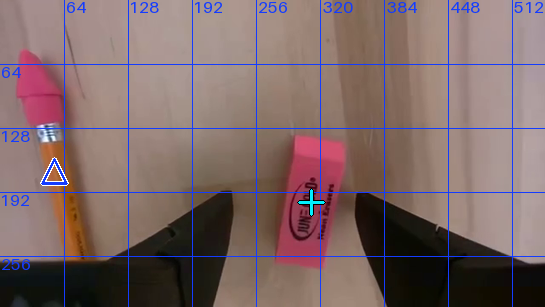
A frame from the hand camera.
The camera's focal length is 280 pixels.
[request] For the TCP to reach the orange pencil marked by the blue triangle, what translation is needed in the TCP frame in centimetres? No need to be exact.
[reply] left 9 centimetres, up 2 centimetres and back 1 centimetre
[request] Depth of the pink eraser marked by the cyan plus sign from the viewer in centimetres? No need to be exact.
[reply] 10 centimetres
